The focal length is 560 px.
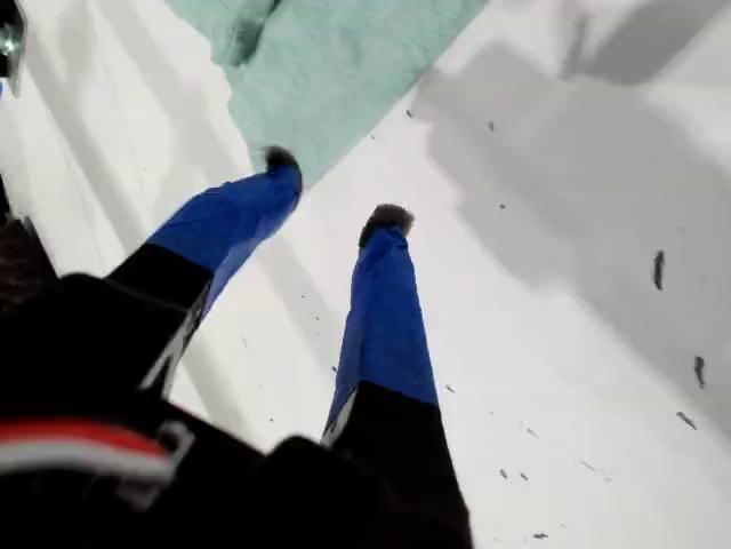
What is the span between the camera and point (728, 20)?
14.9 centimetres
